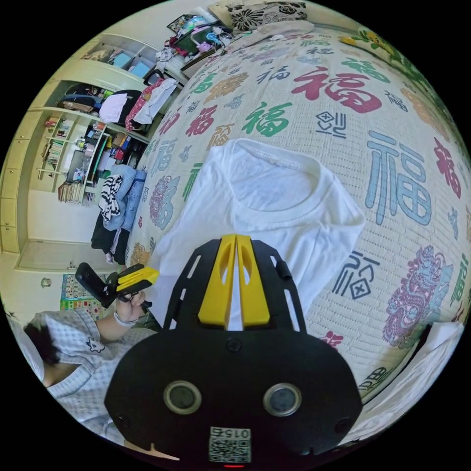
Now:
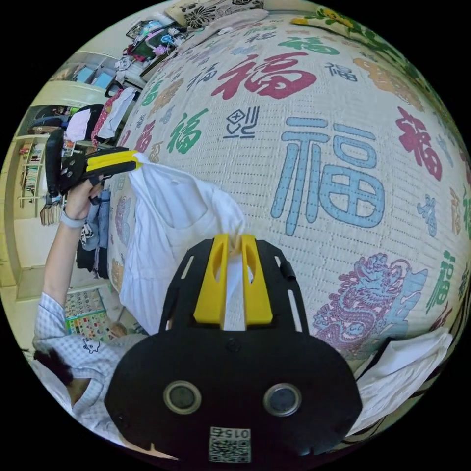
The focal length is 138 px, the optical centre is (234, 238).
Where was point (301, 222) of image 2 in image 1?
[387, 215]
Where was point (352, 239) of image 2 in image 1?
[415, 233]
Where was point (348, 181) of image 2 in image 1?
[411, 189]
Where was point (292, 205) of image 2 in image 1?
[380, 200]
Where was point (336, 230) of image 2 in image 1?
[407, 224]
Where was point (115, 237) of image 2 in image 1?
[145, 220]
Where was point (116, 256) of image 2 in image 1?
[141, 240]
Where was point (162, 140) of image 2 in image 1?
[232, 122]
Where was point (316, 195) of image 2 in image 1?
[395, 195]
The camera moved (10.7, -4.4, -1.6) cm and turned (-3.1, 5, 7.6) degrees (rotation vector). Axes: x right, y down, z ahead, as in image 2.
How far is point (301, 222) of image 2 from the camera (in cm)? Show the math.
In image 1: (387, 215)
Lens distortion: too large to triangulate
Estimated depth ≈ 13.7 cm
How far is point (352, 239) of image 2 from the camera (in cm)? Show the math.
In image 1: (415, 233)
Lens distortion: too large to triangulate
Estimated depth ≈ 11.3 cm
